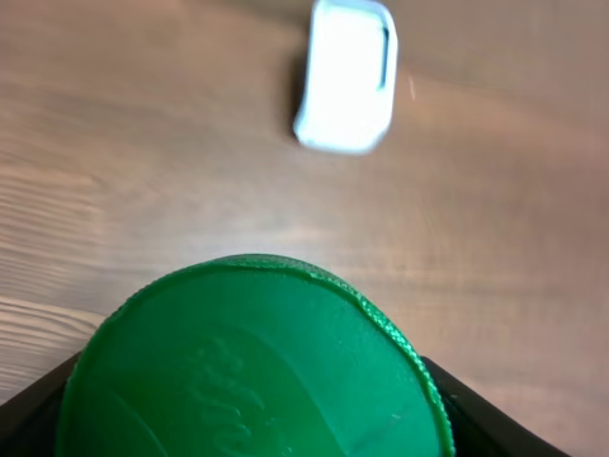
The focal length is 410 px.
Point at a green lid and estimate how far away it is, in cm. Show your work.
Position in the image: (246, 362)
Edge pixels: (81, 356), (416, 356)
Span in pixels = 416 - 81 = 335 px
Physical span ~ 5.8 cm
Depth = focal length * physical span / span in pixels = 410 * 5.8 / 335 = 7.1 cm
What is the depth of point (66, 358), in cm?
34.3
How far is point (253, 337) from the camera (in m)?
0.069
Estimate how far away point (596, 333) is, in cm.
48.1
